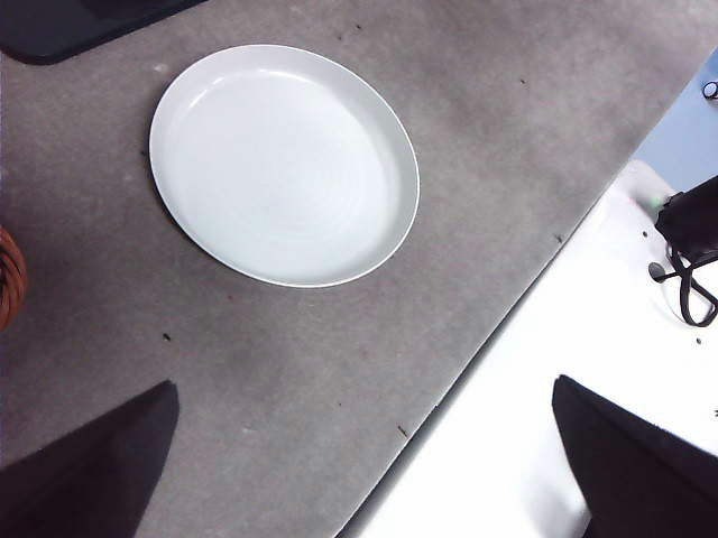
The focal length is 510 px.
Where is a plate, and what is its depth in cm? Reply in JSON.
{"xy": [285, 168], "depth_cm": 36.3}
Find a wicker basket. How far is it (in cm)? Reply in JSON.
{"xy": [14, 271], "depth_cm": 23.1}
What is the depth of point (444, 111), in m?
0.44
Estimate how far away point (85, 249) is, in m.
0.30
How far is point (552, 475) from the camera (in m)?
0.36
